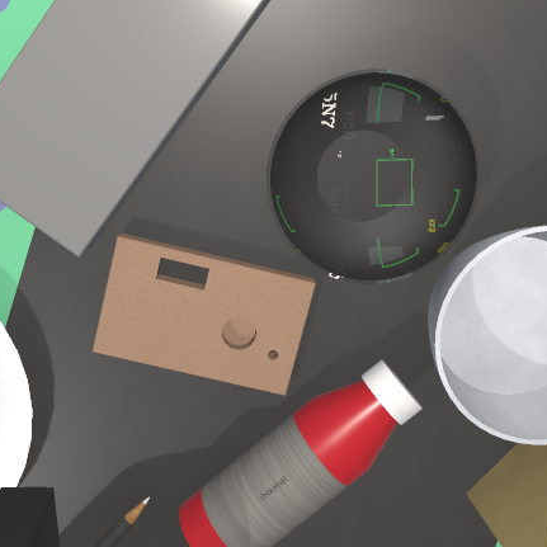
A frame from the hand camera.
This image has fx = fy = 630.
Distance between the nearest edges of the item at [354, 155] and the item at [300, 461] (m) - 0.04 meters
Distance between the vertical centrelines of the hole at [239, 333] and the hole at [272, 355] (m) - 0.02 meters
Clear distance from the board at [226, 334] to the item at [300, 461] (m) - 0.01 meters
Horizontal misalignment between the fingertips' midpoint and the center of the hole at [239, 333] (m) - 0.03 meters
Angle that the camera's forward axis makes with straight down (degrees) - 12 degrees
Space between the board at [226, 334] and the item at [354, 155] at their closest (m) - 0.01 meters
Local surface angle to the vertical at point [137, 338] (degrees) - 90 degrees
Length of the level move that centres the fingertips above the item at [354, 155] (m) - 0.07 meters
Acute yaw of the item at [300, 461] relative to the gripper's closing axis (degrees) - 40 degrees
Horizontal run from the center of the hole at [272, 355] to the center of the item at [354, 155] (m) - 0.10 meters
